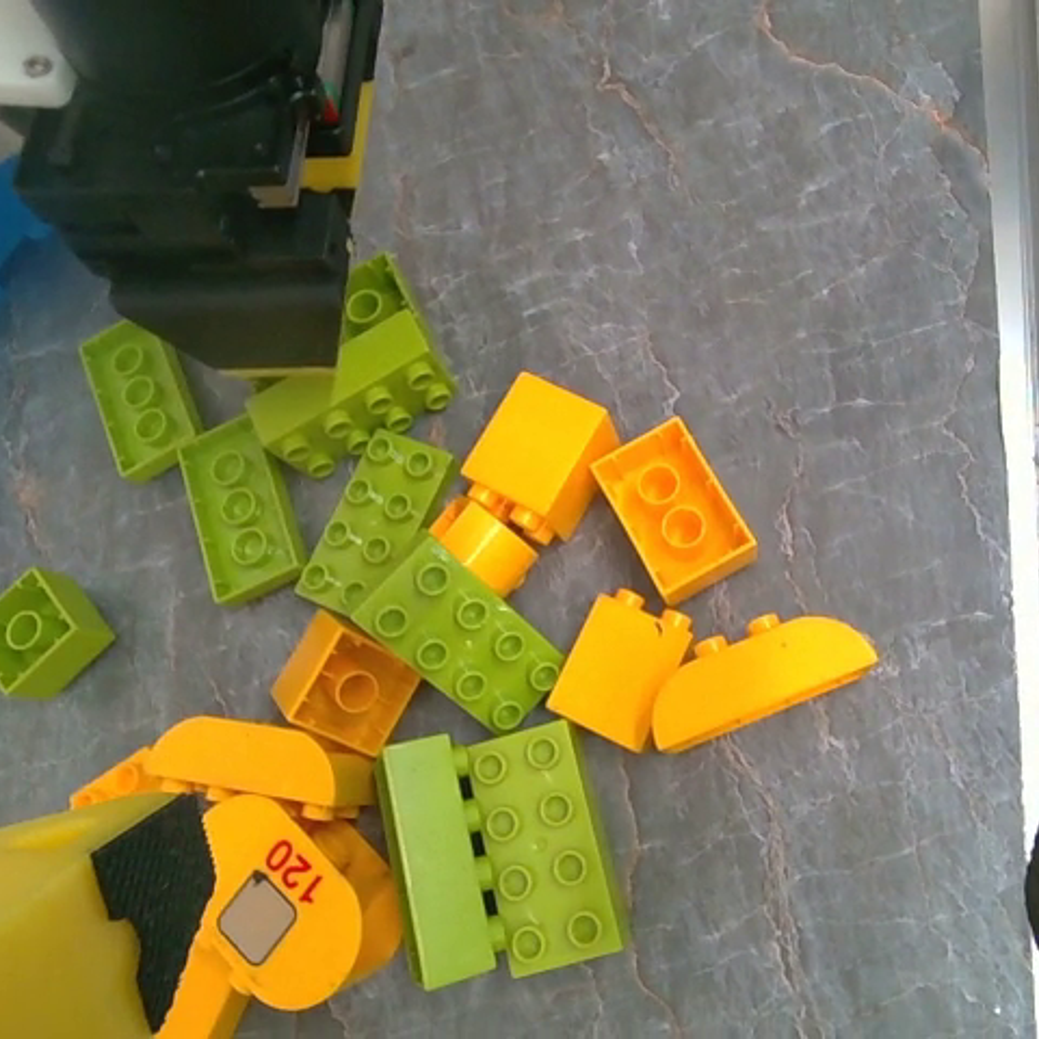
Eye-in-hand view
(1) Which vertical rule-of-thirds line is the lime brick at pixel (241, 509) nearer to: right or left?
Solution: Left
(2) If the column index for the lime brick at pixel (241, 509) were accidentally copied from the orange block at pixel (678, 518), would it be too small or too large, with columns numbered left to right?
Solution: Too large
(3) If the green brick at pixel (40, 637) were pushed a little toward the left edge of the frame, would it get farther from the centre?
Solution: Yes
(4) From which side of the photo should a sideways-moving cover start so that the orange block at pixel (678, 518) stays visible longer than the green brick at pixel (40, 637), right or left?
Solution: Left
